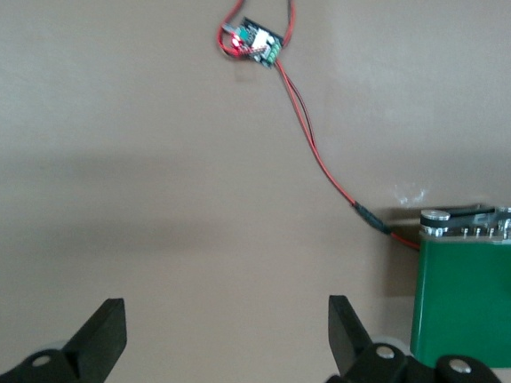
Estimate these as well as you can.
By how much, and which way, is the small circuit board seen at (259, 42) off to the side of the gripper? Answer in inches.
right by 0.7

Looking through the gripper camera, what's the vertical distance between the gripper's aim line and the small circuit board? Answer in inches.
up by 7.3

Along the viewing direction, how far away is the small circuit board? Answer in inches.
14.4

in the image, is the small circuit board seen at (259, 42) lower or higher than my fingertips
higher

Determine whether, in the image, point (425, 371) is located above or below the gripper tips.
below

